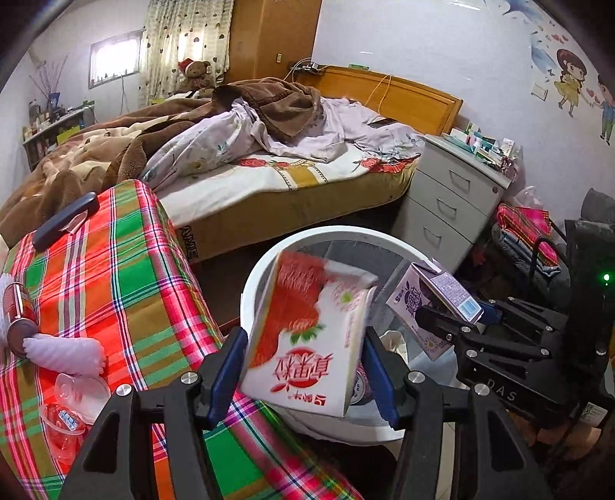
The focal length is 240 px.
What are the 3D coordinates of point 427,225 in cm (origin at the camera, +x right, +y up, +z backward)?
(54.2, 19.7, -93.6)

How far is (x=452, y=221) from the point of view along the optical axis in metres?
0.830

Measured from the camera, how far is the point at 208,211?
1.709 ft

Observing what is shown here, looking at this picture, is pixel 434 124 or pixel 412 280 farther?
pixel 434 124

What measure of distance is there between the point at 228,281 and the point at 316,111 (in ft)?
2.572

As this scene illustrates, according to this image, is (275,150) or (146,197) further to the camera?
(275,150)

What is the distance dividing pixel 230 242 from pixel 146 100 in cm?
225.0

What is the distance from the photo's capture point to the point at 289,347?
0.097 m

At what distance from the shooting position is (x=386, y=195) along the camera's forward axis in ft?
2.919

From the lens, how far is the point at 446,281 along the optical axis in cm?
16.7

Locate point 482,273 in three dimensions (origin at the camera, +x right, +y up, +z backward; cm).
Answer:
(80.2, -1.4, -85.4)

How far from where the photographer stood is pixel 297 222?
2.329ft

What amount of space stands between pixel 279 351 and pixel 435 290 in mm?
126

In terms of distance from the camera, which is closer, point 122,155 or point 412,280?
point 412,280

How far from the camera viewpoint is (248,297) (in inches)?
7.95

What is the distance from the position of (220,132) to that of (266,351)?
68.5 cm

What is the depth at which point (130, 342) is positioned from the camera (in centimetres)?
15.6
